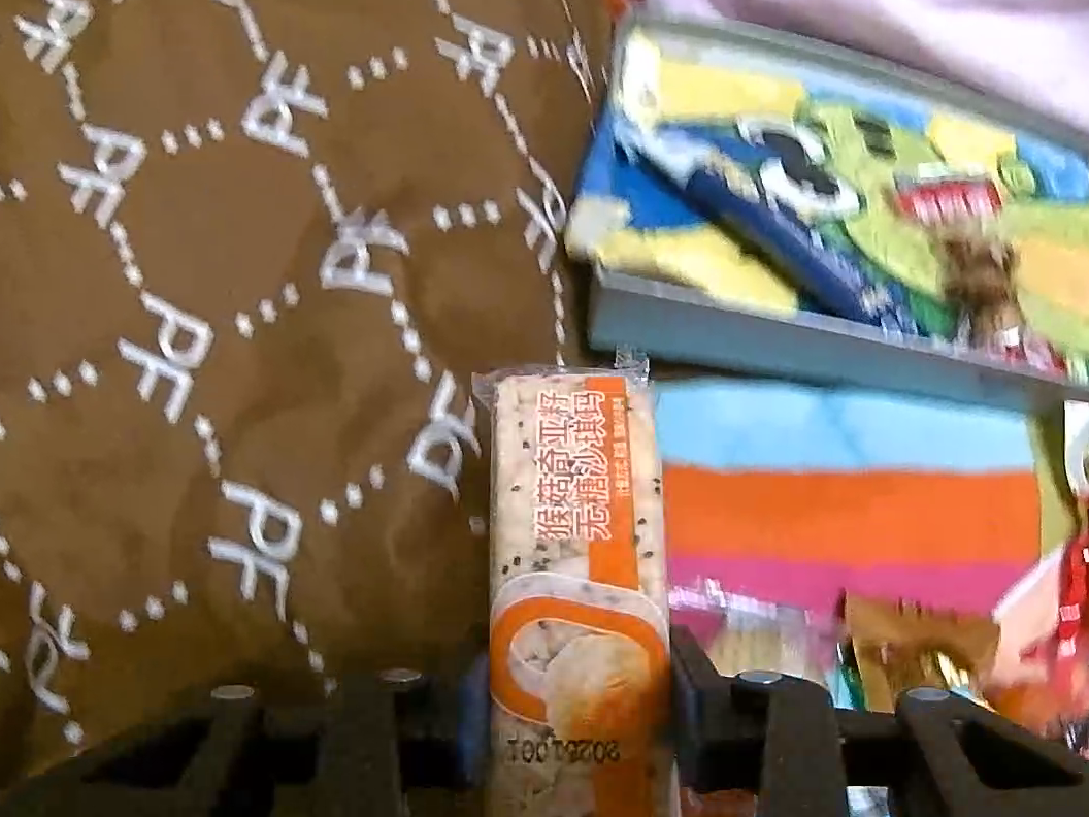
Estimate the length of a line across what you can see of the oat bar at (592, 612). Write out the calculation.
Actual span ≈ 3.2 cm
Opposite edges: (490, 612), (668, 612)
Span in the image = 668 - 490 = 178 px
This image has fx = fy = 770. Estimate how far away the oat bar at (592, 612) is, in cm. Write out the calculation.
Depth = focal length · actual span / span in the image = 770 · 3.2 / 178 = 13.8 cm
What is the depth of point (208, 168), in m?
0.224
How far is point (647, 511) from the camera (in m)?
0.145
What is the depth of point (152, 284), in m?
0.211
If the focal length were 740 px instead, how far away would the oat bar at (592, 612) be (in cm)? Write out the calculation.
Depth = focal length · actual span / span in the image = 740 · 3.2 / 178 = 13.3 cm
